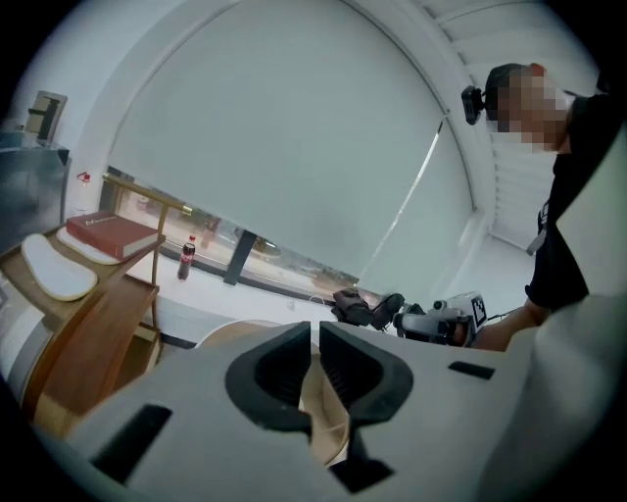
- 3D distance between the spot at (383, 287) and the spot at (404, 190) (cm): 86
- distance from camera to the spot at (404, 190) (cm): 93
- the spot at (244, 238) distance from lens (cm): 72
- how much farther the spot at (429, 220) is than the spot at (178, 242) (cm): 51
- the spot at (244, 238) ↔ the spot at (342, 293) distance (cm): 87
